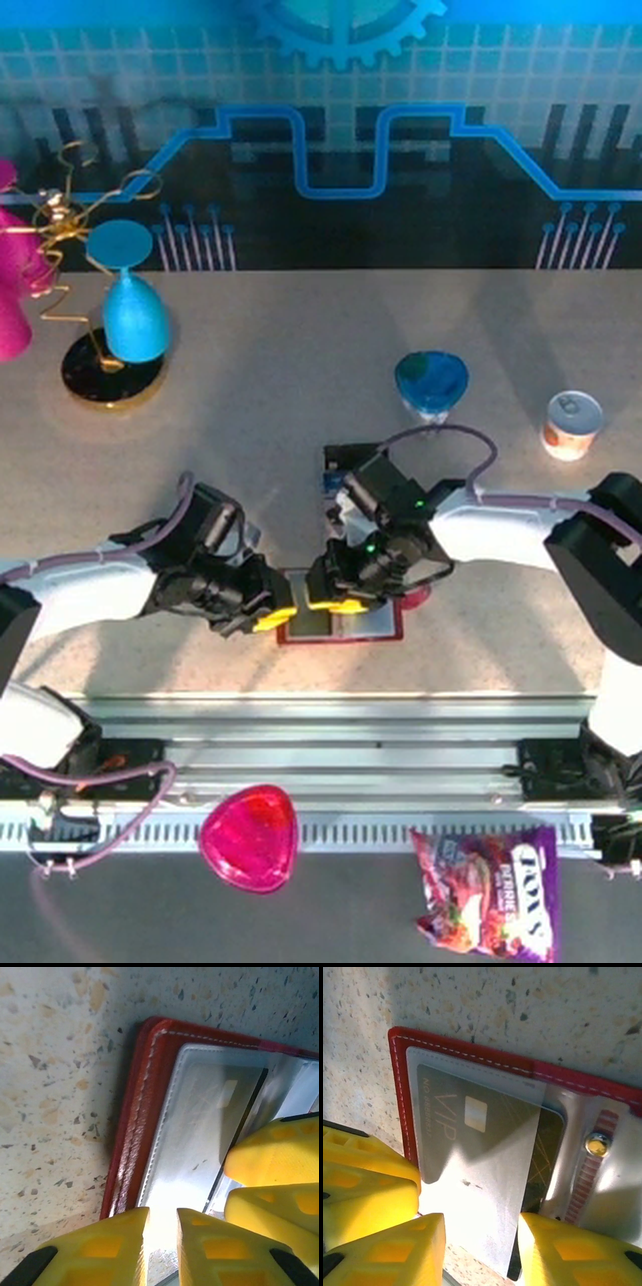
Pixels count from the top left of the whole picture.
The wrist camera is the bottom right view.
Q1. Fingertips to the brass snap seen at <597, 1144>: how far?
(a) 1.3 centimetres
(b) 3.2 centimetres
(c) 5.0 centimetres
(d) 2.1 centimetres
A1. c

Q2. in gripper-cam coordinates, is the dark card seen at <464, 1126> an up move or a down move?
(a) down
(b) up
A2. b

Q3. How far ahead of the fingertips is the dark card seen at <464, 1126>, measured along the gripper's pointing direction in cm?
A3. 1.6 centimetres

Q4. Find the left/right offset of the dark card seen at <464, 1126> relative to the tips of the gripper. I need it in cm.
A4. left 0.6 centimetres

